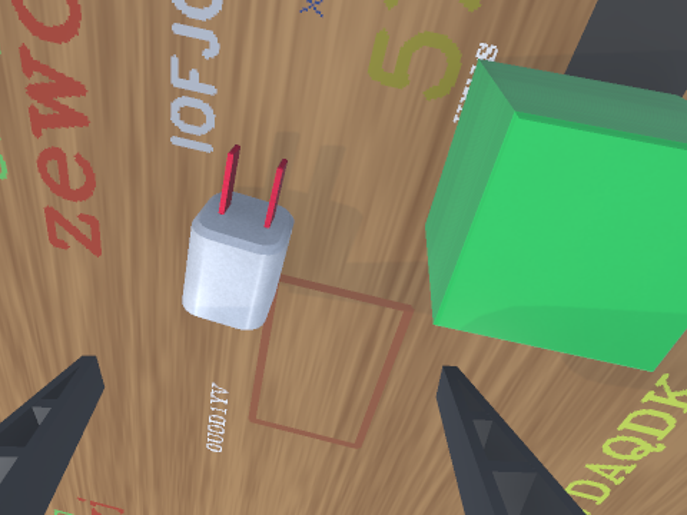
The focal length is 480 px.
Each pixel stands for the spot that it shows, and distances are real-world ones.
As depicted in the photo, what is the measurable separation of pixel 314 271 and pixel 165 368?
80mm

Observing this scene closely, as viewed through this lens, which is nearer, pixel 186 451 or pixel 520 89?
pixel 520 89

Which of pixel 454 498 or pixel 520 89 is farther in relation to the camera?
pixel 454 498

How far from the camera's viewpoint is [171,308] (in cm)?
16.8

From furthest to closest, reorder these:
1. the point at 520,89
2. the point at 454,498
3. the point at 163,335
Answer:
the point at 454,498
the point at 163,335
the point at 520,89

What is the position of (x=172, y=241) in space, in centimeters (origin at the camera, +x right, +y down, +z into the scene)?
(-5.6, -0.5, 15.2)

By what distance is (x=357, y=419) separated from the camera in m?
0.189

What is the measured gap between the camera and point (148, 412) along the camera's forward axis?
0.662 ft

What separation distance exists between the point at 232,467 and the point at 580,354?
0.169 metres

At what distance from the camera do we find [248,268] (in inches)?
4.83

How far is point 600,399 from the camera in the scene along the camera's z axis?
0.170m

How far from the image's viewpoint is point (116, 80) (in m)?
0.126

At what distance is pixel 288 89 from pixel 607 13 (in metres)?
0.074

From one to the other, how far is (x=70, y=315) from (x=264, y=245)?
10.3cm

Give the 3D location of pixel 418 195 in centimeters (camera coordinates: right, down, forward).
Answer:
(2.1, -1.7, 13.6)

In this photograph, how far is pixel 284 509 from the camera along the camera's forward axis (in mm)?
230

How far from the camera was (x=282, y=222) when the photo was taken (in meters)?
0.132
